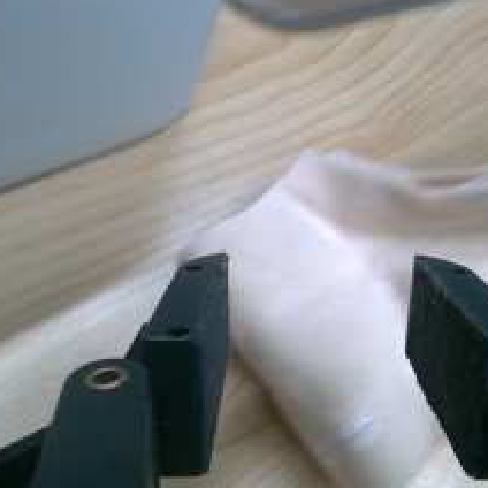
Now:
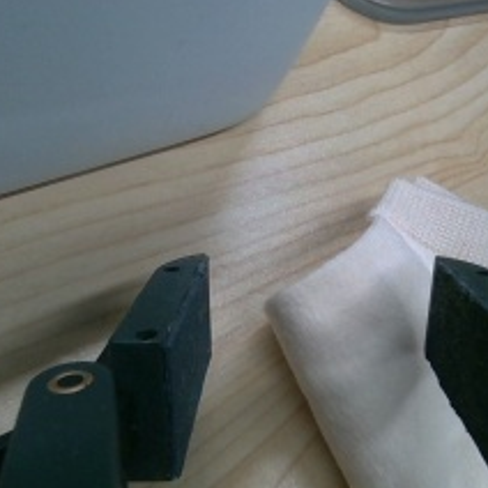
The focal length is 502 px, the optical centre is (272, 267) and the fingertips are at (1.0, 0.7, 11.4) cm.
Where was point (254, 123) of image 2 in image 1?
[173, 129]
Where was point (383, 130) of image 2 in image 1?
[295, 122]
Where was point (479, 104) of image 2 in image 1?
[385, 93]
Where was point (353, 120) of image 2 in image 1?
[267, 117]
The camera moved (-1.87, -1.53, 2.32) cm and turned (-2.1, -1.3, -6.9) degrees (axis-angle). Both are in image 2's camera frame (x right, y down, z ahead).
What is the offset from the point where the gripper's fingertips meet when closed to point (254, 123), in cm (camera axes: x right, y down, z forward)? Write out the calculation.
Same point in image 1: (173, 129)
Lens distortion: small
Corrected for the turn = (173, 129) rotated by (2.1, 1.3, 6.9) degrees = (202, 99)
Shift in x = 202 - 254 = -52 px
Pixels from centre = 202 - 272 = -70 px
Depth = (focal length · move right - pixels from centre · move ahead) / shift = (502 · (-1.87) - (-70) · 2.32) / (-52) = (-938.74 - (-162.4)) / (-52) = -776.34 / (-52) = 14.9 cm
Right of the camera = (x - centre x) · depth / focal length = (254 - 272) · 14.9 / 502 = -0.5 cm
Down from the camera = (y - centre y) · depth / focal length = (123 - 267) · 14.9 / 502 = -4.3 cm
From the fingertips = (right, down, depth) - fingertips = (-0.5, -4.3, 14.9) - (1.0, 0.7, 11.4) = (-1.5, -5.0, 3.5) cm
Between the fingers? no
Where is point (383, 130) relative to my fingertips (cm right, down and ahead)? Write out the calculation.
Same point in image 1: (295, 122)
Lens distortion: small
Corrected for the turn = (295, 122) rotated by (2.1, 1.3, 6.9) degrees = (325, 106)
Shift in x = 325 - 383 = -58 px
Pixels from centre = 325 - 272 = 53 px
Depth = (focal length · move right - pixels from centre · move ahead) / shift = (502 · (-1.87) - 53 · 2.32) / (-58) = (-938.74 - 122.96) / (-58) = -1061.7 / (-58) = 18.3 cm
Right of the camera = (x - centre x) · depth / focal length = (383 - 272) · 18.3 / 502 = 4.0 cm
Down from the camera = (y - centre y) · depth / focal length = (130 - 267) · 18.3 / 502 = -5.0 cm
From the fingertips = (right, down, depth) - fingertips = (4.0, -5.0, 18.3) - (1.0, 0.7, 11.4) = (3.0, -5.7, 6.9) cm
Between the fingers? no
